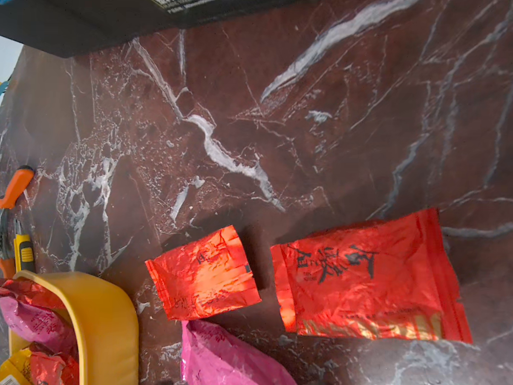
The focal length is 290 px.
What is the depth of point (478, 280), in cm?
13.9
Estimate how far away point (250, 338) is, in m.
0.217
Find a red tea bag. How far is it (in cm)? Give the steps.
Position in the image: (364, 279)
Endpoints: (280, 311), (455, 275)
Span in the image = √((455 − 280)² + (311 − 275)²) = 179 px
Physical span ≈ 8.7 cm
Distance = focal length × physical span / span in the image = 290 × 8.7 / 179 = 14.1 cm
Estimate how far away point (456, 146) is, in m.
0.141
